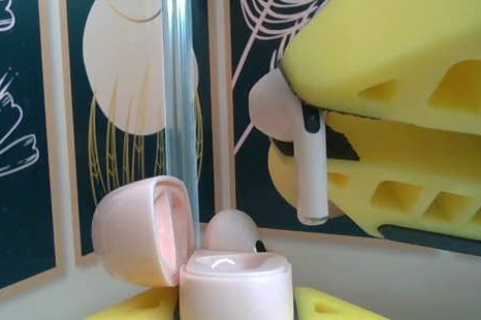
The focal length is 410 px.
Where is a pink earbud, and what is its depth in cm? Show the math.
Pixel: (310, 168)
Edge pixels: (265, 75), (329, 202)
Span in pixels = √((329 − 265)² + (202 − 75)²) = 142 px
True span ≈ 2.9 cm
Distance from the camera = focal length × true span / span in pixels = 410 × 2.9 / 142 = 8.4 cm
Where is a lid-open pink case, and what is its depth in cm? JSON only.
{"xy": [235, 317], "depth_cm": 6.6}
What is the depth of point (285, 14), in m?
0.655
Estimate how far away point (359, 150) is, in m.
0.088
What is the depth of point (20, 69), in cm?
47.5
